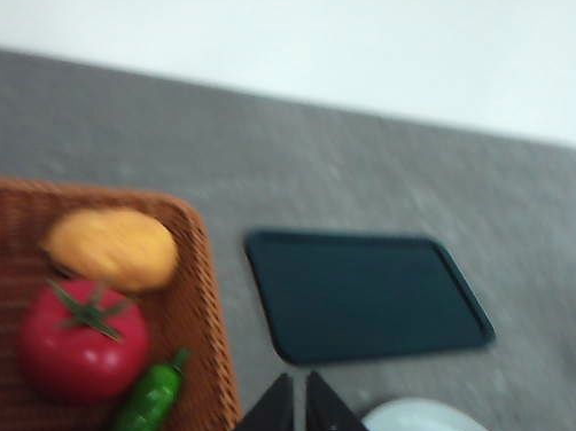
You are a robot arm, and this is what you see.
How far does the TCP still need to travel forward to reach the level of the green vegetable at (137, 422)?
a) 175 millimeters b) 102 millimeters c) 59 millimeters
a

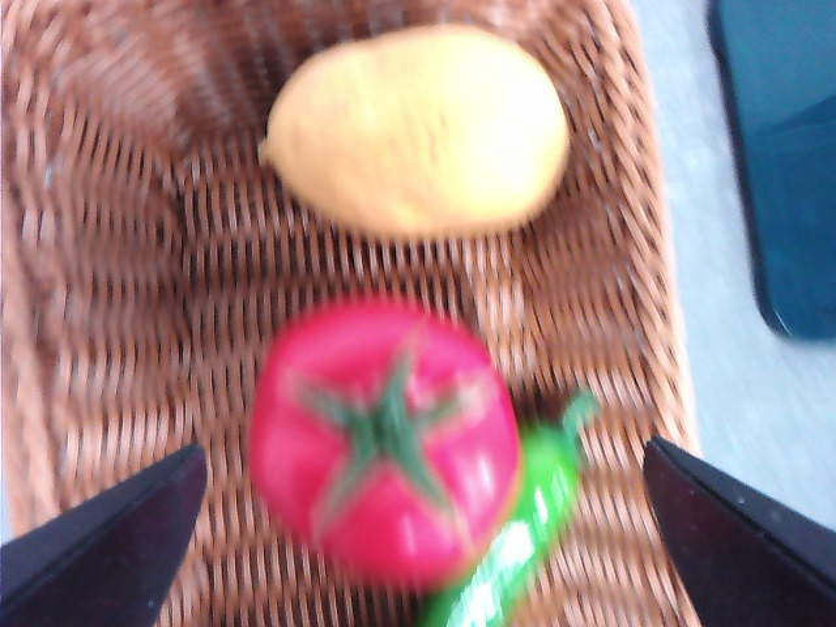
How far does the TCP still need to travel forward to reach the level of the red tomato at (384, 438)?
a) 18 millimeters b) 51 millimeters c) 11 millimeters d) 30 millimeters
d

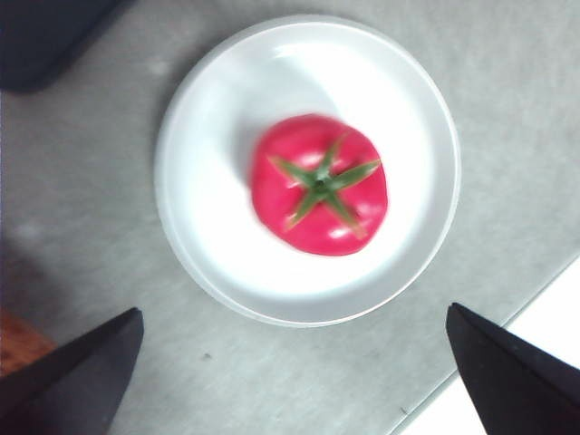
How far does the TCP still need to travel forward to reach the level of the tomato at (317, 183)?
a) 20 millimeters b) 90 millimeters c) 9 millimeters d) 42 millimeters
b

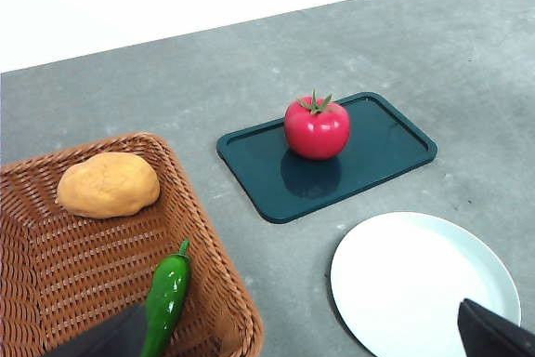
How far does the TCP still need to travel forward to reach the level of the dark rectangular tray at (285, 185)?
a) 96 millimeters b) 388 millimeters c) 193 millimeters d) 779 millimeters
b

